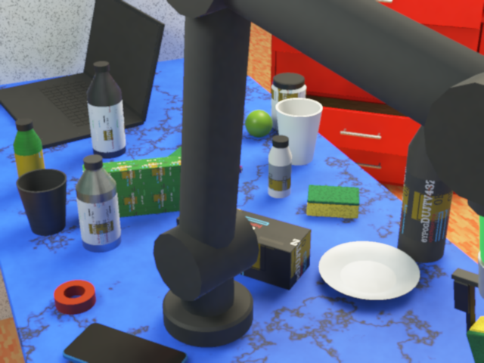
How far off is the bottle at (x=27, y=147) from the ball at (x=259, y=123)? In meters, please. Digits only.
0.48
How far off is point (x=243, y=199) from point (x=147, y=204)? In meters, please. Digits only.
0.18
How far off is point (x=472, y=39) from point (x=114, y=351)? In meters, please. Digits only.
1.86
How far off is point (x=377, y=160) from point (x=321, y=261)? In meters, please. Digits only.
1.73
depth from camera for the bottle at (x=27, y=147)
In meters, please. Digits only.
1.38
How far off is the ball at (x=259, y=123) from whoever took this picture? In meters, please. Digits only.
1.60
